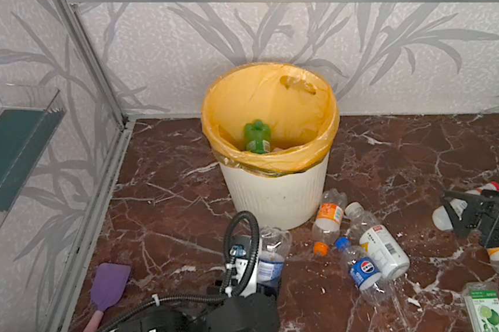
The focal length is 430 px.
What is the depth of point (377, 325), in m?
0.863
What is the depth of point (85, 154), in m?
1.109
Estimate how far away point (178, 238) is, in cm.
98.9
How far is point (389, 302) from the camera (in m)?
0.887
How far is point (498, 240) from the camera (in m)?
0.595
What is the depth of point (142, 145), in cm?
116.9
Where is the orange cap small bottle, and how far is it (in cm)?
(325, 228), 98.4 cm
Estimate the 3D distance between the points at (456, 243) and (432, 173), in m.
0.200
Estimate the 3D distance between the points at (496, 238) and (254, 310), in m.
0.342
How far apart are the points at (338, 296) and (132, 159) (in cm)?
64.8
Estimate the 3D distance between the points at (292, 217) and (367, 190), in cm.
22.0
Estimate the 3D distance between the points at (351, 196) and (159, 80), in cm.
60.7
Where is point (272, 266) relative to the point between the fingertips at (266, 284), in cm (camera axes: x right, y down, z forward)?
1.3, -4.1, -4.6
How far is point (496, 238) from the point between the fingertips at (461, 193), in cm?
10.5
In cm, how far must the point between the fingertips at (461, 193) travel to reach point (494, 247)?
10.6
